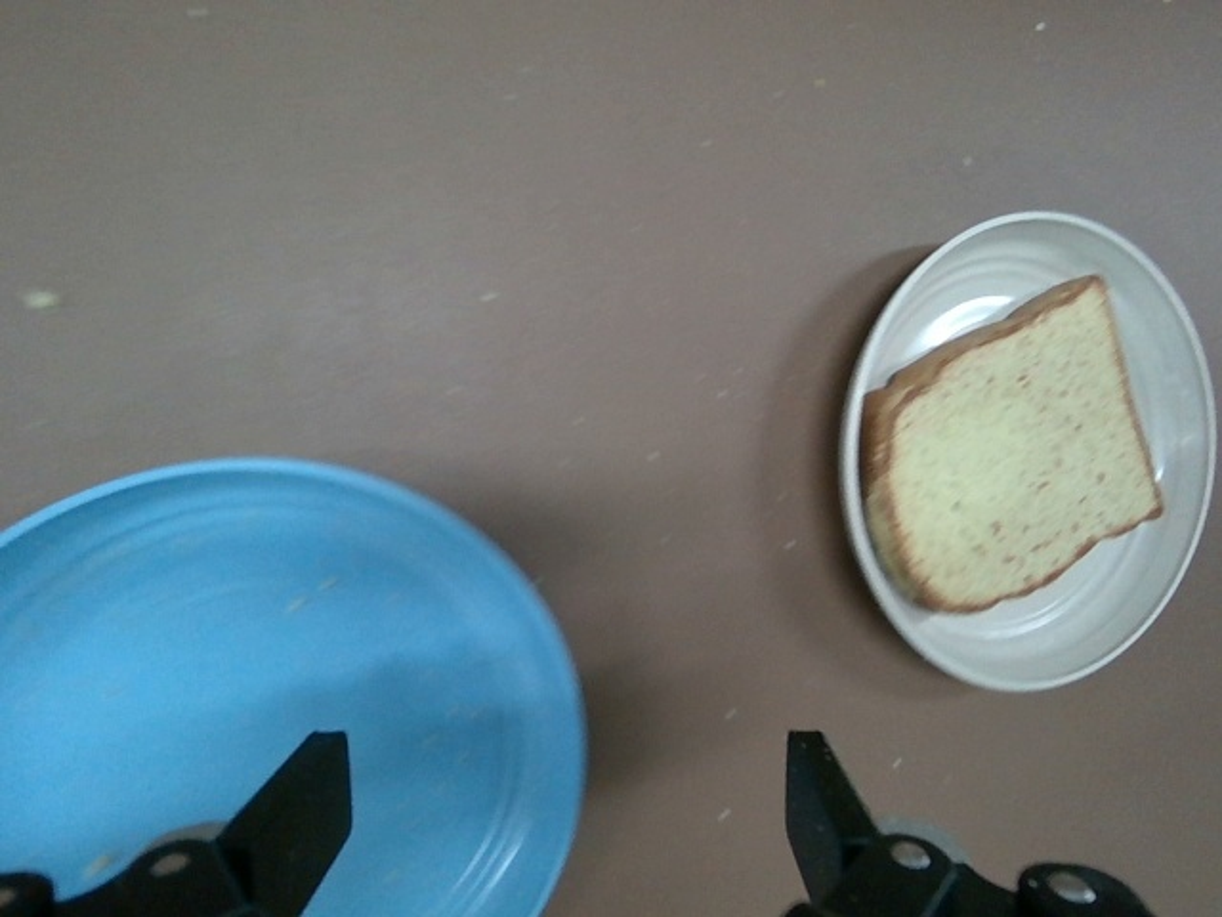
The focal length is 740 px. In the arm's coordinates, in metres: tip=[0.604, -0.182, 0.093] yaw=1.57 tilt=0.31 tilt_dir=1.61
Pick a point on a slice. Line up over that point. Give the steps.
Slice: pixel (1003, 444)
Where the gripper would land: (508, 639)
Error right in the picture ≈ 0.213 m
Error up in the picture ≈ 0.057 m
Picture right, in the arm's axes = (cos(yaw), sin(yaw)) = (cos(1.57), sin(1.57)) = (0.001, 1.000)
Picture up, in the arm's axes = (-sin(yaw), cos(yaw)) = (-1.000, 0.001)
Move = error right × picture right + error up × picture up = 0.213 × (0.001, 1.000) + 0.057 × (-1.000, 0.001) = (-0.057, 0.213) m
New position = tip + move = (0.604, -0.182) + (-0.057, 0.213) = (0.547, 0.031) m
Length of the move = √((-0.057)² + 0.213²) = 0.220 m
Lined up before the move (within 0.02 m)? 0.220 ≥ 0.02, so no
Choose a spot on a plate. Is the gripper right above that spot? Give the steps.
Plate: pixel (1045, 639)
Where the gripper would land: (508, 639)
Error right in the picture ≈ 0.237 m
Error up in the picture ≈ -0.030 m
Picture right, in the arm's axes = (cos(yaw), sin(yaw)) = (cos(1.57), sin(1.57)) = (0.001, 1.000)
Picture up, in the arm's axes = (-sin(yaw), cos(yaw)) = (-1.000, 0.001)
Move = error right × picture right + error up × picture up = 0.237 × (0.001, 1.000) + (-0.030) × (-1.000, 0.001) = (0.030, 0.237) m
New position = tip + move = (0.604, -0.182) + (0.030, 0.237) = (0.634, 0.055) m
Length of the move = √(0.030² + 0.237²) = 0.239 m
Lined up (within 0.02 m)? 0.239 ≥ 0.02, so no
